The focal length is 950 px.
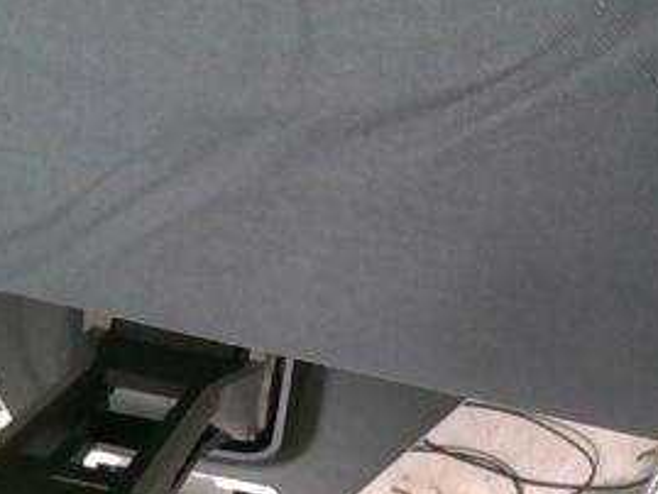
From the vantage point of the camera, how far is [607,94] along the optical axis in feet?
0.641

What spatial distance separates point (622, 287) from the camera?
8.37 inches

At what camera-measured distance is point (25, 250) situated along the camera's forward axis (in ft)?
0.776

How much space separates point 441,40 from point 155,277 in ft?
0.292

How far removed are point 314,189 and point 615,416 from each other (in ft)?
0.305

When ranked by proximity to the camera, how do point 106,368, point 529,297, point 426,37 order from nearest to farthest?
1. point 426,37
2. point 529,297
3. point 106,368

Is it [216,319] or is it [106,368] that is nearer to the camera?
[216,319]

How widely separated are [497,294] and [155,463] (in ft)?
1.635

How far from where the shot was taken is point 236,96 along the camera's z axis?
0.692ft

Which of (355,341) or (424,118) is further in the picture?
(355,341)

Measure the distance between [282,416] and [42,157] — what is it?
0.739 m

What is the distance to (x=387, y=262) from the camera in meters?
0.221

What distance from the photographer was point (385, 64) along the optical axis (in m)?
0.202

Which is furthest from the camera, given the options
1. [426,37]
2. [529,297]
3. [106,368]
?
[106,368]

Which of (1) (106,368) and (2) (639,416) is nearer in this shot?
(2) (639,416)

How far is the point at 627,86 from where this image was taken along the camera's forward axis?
0.637 feet

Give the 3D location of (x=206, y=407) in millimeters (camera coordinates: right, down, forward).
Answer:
(-100, 133, 783)

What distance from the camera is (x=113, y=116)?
218mm

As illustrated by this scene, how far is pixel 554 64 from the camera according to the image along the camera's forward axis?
0.195 m

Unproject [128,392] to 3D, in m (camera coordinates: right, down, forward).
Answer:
(-0.168, 0.124, 0.809)

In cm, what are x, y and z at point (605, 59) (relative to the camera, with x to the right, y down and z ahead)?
(5.6, -3.8, 19.3)

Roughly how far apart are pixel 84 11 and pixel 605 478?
121.3 centimetres

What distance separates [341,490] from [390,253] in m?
0.799
